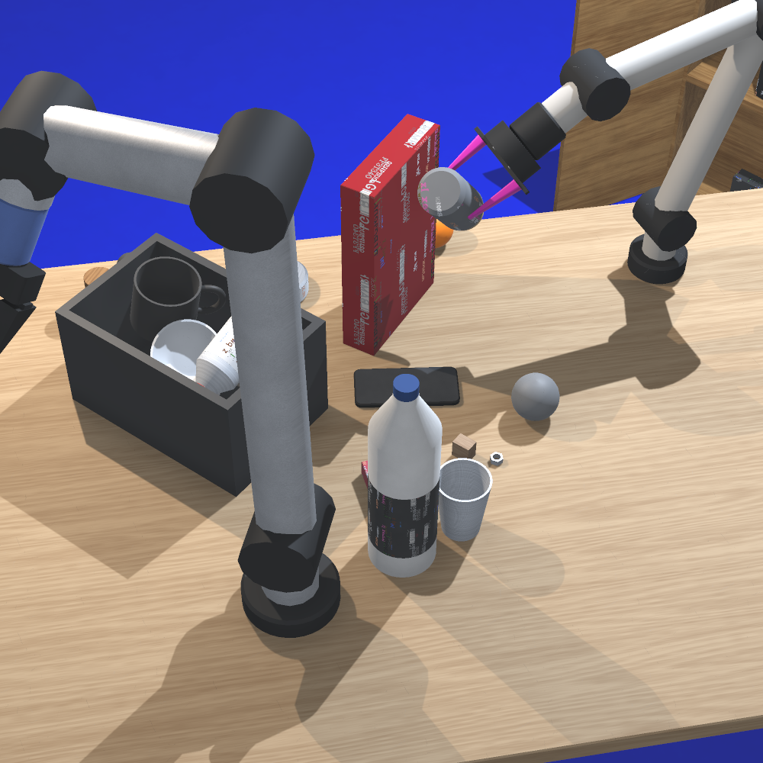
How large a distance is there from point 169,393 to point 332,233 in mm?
1751

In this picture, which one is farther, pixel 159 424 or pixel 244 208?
pixel 159 424

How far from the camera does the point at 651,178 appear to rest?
3.771 metres

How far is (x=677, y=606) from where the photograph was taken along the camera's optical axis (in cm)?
192.5

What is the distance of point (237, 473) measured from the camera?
2.017 m

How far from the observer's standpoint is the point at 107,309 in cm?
211.6

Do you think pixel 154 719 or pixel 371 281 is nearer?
pixel 154 719

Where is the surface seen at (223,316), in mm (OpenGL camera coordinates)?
(-222, 91, -2154)

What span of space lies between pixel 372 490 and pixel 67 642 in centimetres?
41.9

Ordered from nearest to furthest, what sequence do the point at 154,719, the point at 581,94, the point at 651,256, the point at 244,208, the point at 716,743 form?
the point at 244,208, the point at 154,719, the point at 581,94, the point at 651,256, the point at 716,743

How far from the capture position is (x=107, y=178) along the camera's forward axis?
153.6 cm

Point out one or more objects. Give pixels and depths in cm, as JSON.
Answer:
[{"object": "cup", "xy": [463, 497], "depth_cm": 200.9}, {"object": "jar", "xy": [449, 198], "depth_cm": 200.8}]

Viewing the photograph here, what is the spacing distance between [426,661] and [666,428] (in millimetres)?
513

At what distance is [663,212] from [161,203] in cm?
178.7

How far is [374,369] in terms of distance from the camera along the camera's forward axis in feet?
7.208

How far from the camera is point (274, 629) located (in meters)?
1.875

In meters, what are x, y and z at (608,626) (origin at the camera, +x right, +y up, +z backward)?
(0.281, -0.304, -1.903)

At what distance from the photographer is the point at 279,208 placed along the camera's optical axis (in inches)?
55.19
